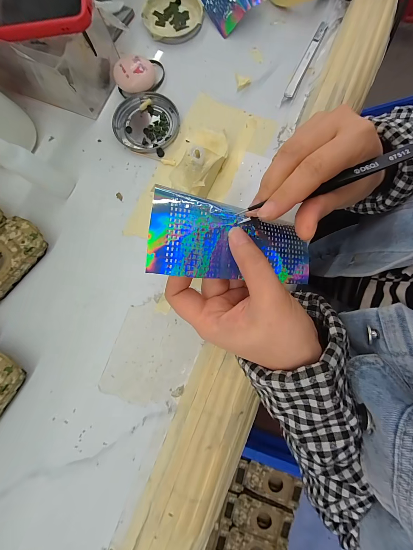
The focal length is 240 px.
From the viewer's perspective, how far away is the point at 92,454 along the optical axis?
0.906 ft

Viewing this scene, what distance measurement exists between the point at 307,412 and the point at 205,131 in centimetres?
27.6

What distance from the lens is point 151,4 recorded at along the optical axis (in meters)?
0.31

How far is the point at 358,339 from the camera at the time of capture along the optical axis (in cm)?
20.1

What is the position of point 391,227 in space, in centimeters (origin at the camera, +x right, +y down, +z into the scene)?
(18.2, -4.8, 21.2)

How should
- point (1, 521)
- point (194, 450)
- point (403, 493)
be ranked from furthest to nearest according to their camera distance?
point (1, 521), point (194, 450), point (403, 493)

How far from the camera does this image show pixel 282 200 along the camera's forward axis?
146 mm

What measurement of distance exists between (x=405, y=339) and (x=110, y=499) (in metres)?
0.30

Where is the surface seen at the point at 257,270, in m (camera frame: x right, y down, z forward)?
(0.036, -0.005, 0.159)

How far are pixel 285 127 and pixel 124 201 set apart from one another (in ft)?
0.72

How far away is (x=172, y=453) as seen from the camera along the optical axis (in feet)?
0.86

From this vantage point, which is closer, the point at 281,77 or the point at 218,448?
the point at 218,448

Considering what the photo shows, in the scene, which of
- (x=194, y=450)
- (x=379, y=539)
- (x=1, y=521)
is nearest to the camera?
(x=379, y=539)

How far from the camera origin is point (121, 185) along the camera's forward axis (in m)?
0.30

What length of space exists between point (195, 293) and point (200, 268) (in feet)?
0.07

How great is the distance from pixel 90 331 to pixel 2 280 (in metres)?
0.10

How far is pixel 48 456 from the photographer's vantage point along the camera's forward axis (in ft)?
0.93

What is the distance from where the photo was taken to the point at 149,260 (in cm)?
16.7

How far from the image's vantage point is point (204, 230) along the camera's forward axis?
0.17 metres

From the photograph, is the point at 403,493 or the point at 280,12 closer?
the point at 403,493

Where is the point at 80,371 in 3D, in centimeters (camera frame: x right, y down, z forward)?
(-12.5, 9.5, 28.3)

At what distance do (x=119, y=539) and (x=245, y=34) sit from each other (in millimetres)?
580

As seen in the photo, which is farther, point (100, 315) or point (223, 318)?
point (100, 315)
